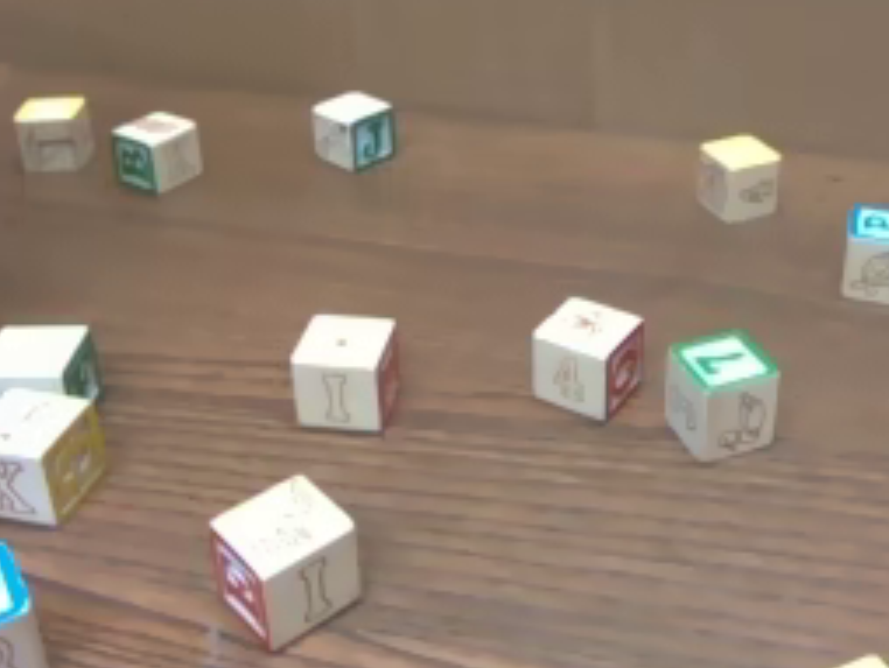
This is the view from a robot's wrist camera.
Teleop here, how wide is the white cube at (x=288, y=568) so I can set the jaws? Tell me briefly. It's about 0.040 m across.
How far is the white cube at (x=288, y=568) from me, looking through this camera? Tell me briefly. Its depth is about 0.307 m.
